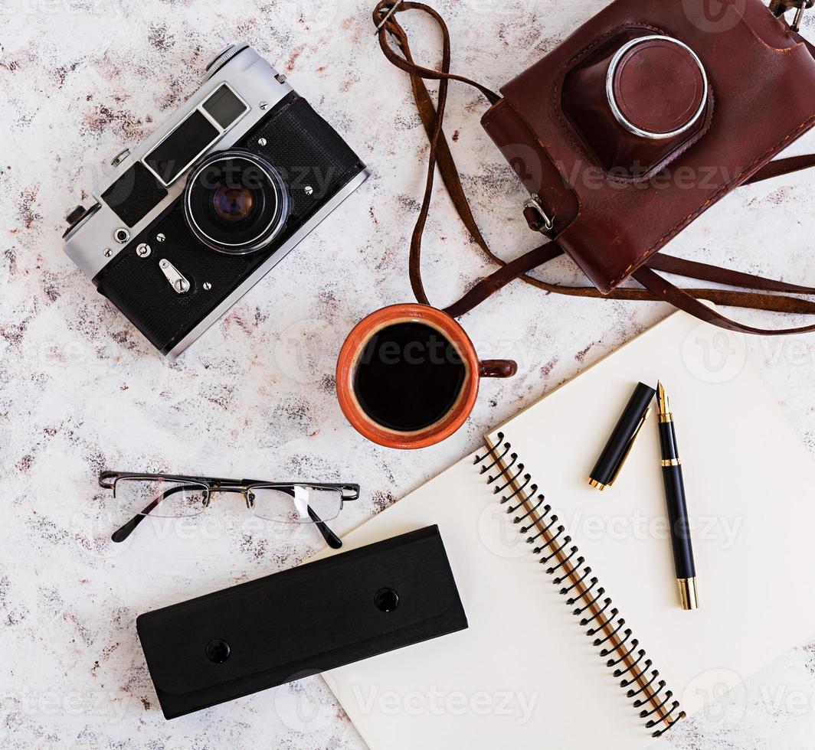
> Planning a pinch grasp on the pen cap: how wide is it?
1.3 cm
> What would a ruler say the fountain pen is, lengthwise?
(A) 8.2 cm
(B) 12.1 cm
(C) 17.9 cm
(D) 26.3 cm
(B)
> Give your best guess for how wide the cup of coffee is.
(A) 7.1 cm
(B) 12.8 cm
(A)
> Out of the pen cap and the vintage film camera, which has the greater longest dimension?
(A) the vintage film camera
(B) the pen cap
(A)
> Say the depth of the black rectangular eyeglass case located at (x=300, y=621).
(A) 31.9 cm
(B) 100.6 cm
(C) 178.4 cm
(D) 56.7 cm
(D)
